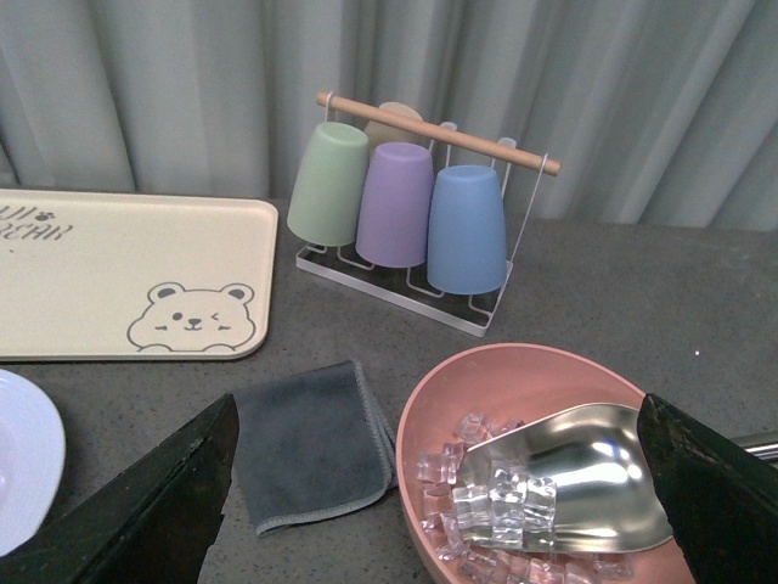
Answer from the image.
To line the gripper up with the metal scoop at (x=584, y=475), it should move 11.6 cm right and 18.4 cm down.
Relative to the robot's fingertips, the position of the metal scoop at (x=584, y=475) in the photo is lower.
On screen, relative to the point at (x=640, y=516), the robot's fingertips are higher.
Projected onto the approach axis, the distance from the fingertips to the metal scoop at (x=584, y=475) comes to 13.6 cm.
